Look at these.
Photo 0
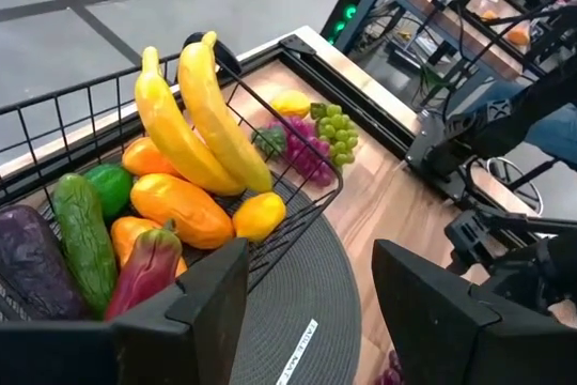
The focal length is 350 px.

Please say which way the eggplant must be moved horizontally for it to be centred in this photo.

right

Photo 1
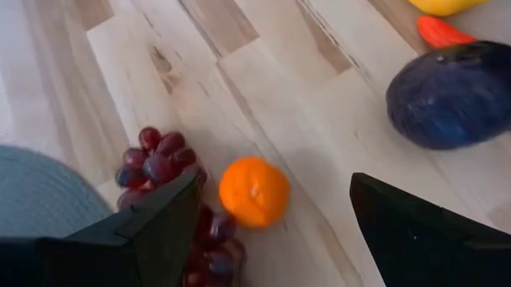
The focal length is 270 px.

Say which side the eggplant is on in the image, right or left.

right

